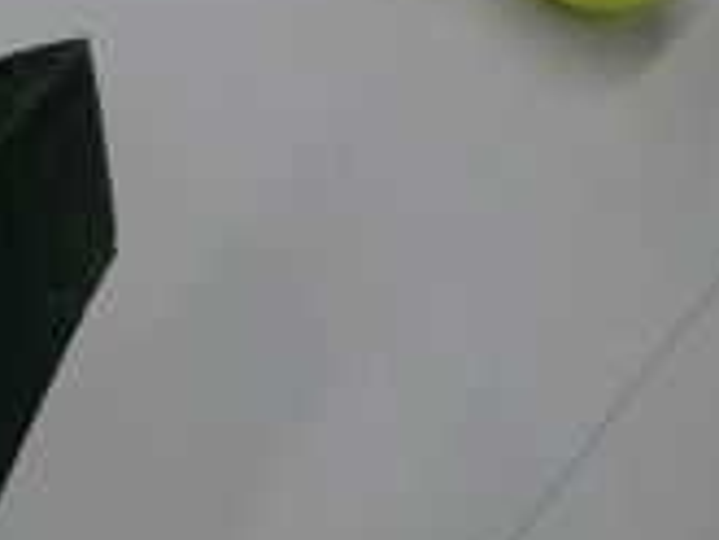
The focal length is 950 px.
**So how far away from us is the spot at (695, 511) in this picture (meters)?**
0.23

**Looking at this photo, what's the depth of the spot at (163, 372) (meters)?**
0.23

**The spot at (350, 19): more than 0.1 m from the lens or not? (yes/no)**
Yes.

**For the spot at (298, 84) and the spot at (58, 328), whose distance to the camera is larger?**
spot at (298, 84)

